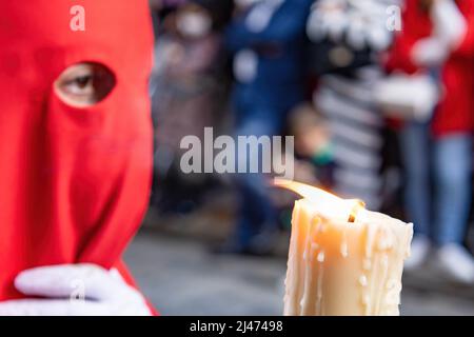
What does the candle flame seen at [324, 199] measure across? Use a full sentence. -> The width across the candle flame seen at [324, 199] works out to 0.010 m.
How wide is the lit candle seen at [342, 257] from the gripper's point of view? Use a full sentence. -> The physical width of the lit candle seen at [342, 257] comes out to 0.064 m.
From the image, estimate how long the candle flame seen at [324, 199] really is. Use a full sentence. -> Along its longest axis, the candle flame seen at [324, 199] measures 0.043 m.
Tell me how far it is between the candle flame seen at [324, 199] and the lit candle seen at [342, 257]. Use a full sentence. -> The distance of the candle flame seen at [324, 199] from the lit candle seen at [342, 257] is about 0.034 m.
